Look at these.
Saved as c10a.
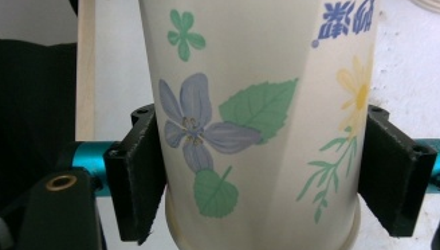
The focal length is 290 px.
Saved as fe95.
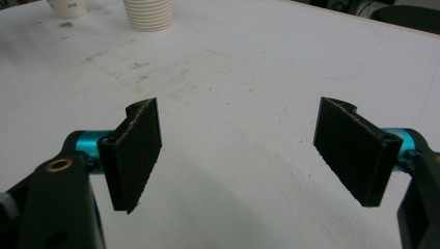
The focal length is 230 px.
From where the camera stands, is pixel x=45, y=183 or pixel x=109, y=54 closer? Pixel x=45, y=183
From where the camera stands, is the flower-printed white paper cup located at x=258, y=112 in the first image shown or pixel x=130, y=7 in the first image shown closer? The flower-printed white paper cup located at x=258, y=112 in the first image shown
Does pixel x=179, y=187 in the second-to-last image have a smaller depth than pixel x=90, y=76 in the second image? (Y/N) Y
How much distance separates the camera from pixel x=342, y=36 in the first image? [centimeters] 6.3 centimetres
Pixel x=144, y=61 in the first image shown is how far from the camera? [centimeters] 20.1 centimetres
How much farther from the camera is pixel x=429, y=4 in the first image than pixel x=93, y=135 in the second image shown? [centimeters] 13.8 centimetres
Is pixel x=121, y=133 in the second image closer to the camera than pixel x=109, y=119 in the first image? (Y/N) Y
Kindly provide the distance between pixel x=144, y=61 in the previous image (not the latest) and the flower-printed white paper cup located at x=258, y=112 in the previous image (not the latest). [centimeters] 15.2 centimetres
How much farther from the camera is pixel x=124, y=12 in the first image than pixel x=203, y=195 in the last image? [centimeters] 5.3 centimetres
